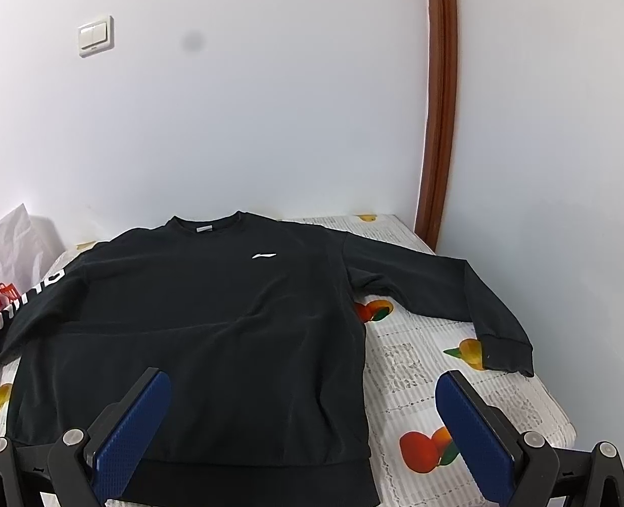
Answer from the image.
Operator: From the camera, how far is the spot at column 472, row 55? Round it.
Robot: Approximately 55 cm.
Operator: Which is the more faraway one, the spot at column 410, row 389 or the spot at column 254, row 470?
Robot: The spot at column 410, row 389.
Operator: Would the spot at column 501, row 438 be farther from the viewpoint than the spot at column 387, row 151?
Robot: No.
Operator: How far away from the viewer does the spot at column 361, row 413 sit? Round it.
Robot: Approximately 28 cm.
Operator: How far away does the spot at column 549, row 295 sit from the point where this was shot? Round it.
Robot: Approximately 45 cm.
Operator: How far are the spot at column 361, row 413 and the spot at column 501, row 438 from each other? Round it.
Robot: Approximately 24 cm.
